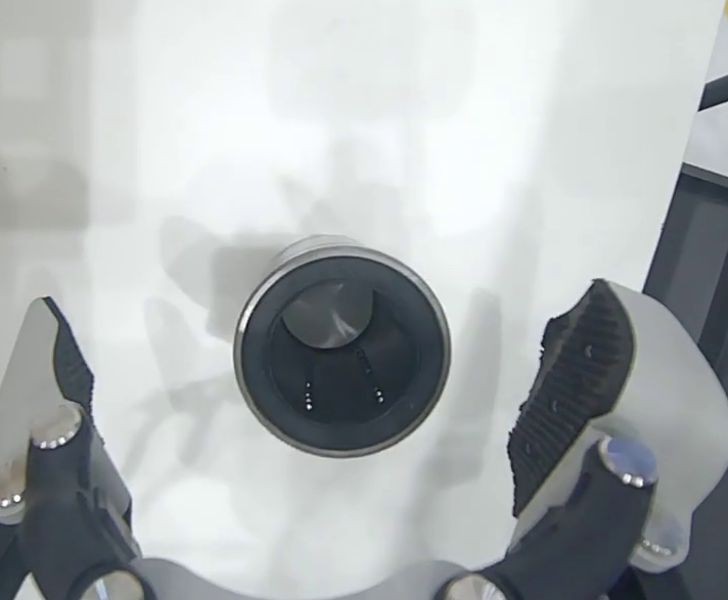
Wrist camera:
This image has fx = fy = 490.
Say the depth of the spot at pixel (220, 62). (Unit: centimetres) about 16.2 centimetres
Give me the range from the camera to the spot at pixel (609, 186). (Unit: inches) about 7.3 inches
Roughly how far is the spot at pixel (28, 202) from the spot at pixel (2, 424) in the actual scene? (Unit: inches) about 4.4 inches
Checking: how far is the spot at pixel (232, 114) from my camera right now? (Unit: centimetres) about 16.5 centimetres
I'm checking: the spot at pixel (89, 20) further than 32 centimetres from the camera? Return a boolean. false
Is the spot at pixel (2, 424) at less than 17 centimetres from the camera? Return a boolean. true
